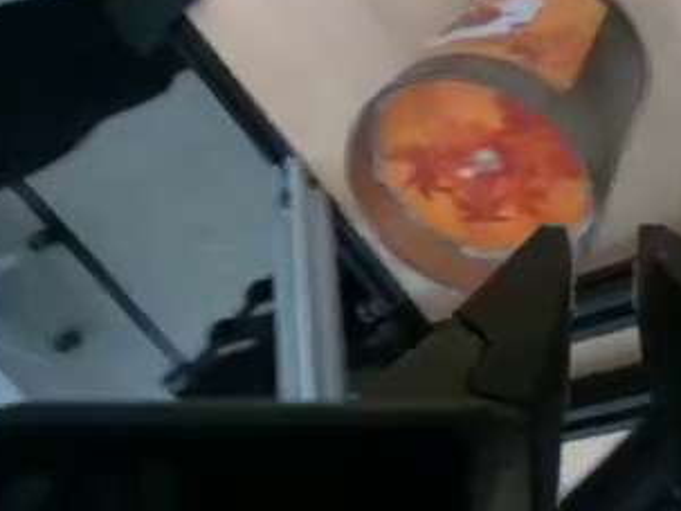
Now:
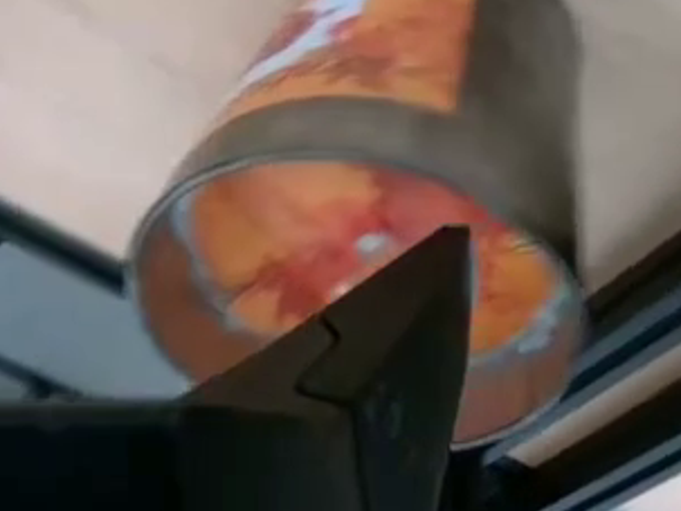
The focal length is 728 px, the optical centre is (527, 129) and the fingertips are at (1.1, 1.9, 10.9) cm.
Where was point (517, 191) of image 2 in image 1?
[591, 149]
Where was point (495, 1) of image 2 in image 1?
[605, 40]
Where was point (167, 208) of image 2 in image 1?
[395, 86]
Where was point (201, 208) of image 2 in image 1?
[402, 96]
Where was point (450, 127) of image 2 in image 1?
[566, 100]
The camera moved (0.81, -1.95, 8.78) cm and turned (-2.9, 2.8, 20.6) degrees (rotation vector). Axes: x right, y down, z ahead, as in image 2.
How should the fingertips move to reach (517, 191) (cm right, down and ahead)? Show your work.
In image 1: (591, 149)
Lens distortion: small
With the camera's turn undone = (591, 149) rotated by (2.9, -2.8, -20.6) degrees = (552, 96)
Parallax in y = 96 - 191 = -95 px
Pixels from centre = 96 - 129 = -33 px
Depth = (focal length * move down - pixels from centre * move ahead) / parallax = (728 * (-1.95) - (-33) * 8.78) / (-95) = (-1419.6 - (-289.74)) / (-95) = -1129.86 / (-95) = 11.9 cm
Right of the camera = (x - centre x) * depth / focal length = (517 - 527) * 11.9 / 728 = -0.2 cm
Down from the camera = (y - centre y) * depth / focal length = (191 - 129) * 11.9 / 728 = 1.0 cm
From the fingertips = (right, down, depth) - fingertips = (-0.2, 1.0, 11.9) - (1.1, 1.9, 10.9) = (-1.3, -0.9, 1.0) cm
Between the fingers? maybe
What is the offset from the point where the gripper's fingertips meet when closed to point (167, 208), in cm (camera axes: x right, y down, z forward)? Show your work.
In image 1: (395, 86)
Lens distortion: small
With the camera's turn undone = (395, 86) rotated by (2.9, -2.8, -20.6) degrees = (345, 105)
Parallax in x = 345 - 167 = 178 px
Pixels from centre = 345 - 527 = -182 px
Depth = (focal length * move right - pixels from centre * move ahead) / parallax = (728 * 0.81 - (-182) * 8.78) / 178 = (589.68 - (-1597.96)) / 178 = 2187.64 / 178 = 12.3 cm
Right of the camera = (x - centre x) * depth / focal length = (167 - 527) * 12.3 / 728 = -6.1 cm
Down from the camera = (y - centre y) * depth / focal length = (208 - 129) * 12.3 / 728 = 1.3 cm
From the fingertips = (right, down, depth) - fingertips = (-6.1, 1.3, 12.3) - (1.1, 1.9, 10.9) = (-7.2, -0.6, 1.4) cm
Between the fingers? no
